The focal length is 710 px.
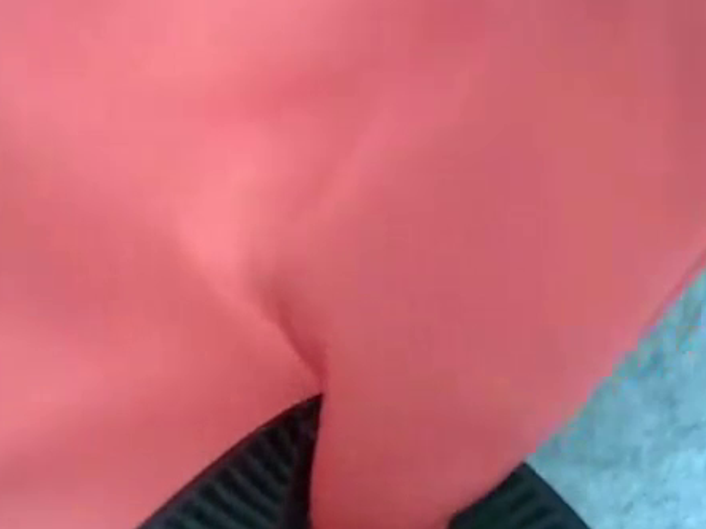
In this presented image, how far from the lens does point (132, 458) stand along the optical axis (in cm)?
15.2

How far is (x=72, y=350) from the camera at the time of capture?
0.484 ft

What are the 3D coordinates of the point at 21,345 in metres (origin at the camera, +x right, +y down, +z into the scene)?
(-0.065, 0.016, 0.148)

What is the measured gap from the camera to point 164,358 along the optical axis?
14.5cm

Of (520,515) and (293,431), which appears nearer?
(520,515)

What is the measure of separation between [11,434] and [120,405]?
0.93 inches

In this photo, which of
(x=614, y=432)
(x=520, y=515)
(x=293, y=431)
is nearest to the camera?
(x=520, y=515)

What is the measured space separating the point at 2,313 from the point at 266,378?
5.2cm

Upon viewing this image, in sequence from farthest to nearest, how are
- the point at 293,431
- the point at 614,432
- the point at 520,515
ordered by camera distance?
the point at 614,432 > the point at 293,431 > the point at 520,515

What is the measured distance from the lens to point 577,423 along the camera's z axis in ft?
0.47

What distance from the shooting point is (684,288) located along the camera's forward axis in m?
0.13

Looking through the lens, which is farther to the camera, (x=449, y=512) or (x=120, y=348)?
(x=120, y=348)

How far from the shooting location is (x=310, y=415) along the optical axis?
0.407 feet

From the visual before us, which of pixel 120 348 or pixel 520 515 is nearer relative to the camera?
pixel 520 515

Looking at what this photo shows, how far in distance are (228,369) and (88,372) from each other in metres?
0.03

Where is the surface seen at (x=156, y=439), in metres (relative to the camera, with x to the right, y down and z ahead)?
(-0.040, 0.036, 0.150)

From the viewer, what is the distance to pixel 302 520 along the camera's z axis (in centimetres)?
10.6

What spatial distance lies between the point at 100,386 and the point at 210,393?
0.073 feet

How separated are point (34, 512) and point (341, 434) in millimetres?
80

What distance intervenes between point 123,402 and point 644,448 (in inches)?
4.25

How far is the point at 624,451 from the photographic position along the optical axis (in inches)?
5.73

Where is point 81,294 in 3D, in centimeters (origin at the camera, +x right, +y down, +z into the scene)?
(-5.1, 0.6, 14.4)

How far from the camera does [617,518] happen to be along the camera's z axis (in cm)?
15.2
